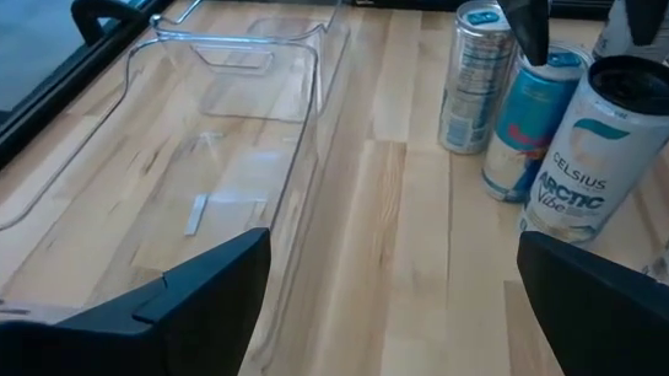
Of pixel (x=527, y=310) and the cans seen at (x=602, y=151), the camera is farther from pixel (x=527, y=310).
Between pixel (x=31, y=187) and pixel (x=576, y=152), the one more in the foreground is pixel (x=576, y=152).
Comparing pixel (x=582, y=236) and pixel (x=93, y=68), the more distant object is pixel (x=93, y=68).
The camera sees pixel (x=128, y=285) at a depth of 32.9 cm.
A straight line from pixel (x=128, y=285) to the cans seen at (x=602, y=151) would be 35.3 cm long.
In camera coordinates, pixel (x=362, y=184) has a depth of 38.0 cm.
